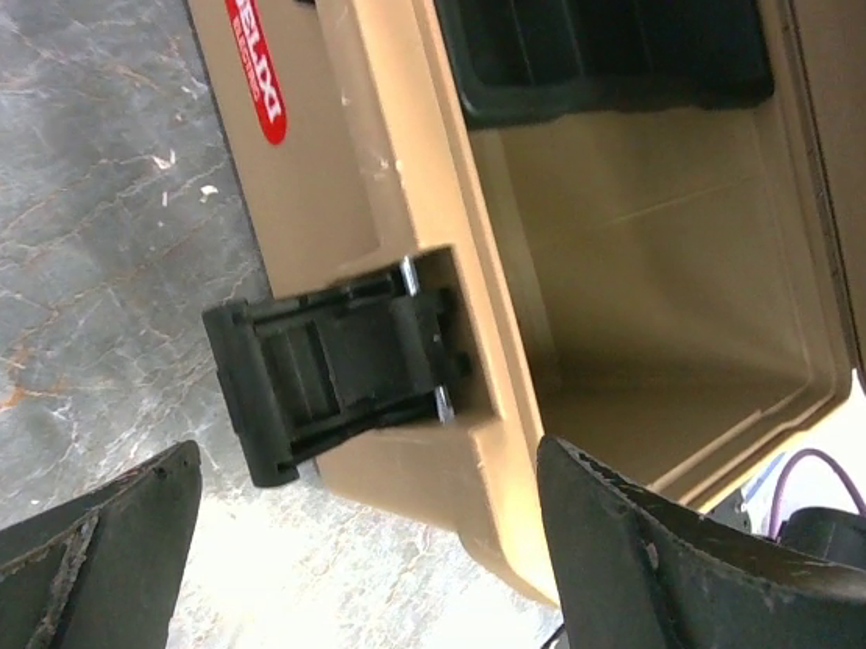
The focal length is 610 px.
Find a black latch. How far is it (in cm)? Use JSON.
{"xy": [320, 367], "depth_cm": 18.4}
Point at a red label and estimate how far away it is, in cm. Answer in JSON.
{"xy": [253, 50], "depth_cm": 25.2}
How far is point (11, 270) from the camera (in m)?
0.260
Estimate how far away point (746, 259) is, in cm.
30.7
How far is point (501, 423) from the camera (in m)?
0.180
